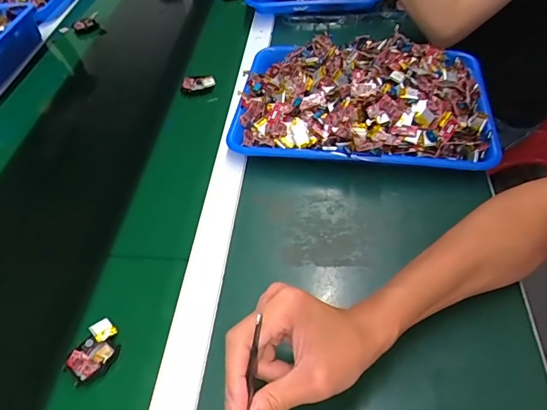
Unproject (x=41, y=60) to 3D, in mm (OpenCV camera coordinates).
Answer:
(-431, -268, 796)

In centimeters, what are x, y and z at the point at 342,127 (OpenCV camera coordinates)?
(8.3, -9.3, 51.3)

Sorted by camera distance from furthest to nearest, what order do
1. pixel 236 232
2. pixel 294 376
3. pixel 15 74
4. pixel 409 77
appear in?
pixel 15 74 → pixel 409 77 → pixel 236 232 → pixel 294 376

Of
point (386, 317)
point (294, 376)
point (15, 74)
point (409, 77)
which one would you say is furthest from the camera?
point (15, 74)

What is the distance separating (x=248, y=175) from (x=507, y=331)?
1.054ft

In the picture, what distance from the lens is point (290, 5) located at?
2.489 feet

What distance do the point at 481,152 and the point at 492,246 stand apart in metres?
0.172

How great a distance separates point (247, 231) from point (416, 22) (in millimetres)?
470

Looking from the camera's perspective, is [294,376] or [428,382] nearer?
[294,376]

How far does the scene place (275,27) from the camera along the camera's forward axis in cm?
79.0

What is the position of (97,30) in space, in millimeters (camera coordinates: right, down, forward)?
(-347, -345, 844)

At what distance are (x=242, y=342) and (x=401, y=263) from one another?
0.224 metres

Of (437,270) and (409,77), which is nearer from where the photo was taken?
(437,270)

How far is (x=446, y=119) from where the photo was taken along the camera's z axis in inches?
19.66

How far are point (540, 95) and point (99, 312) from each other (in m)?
0.863

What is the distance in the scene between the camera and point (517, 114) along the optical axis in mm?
848

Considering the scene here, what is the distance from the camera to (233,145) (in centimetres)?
54.3

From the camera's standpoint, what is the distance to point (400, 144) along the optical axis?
0.505m

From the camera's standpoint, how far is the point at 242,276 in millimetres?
456

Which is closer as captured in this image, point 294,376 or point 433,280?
point 294,376

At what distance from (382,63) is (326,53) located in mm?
77

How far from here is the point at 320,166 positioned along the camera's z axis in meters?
0.538

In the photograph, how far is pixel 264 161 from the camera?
0.539 meters
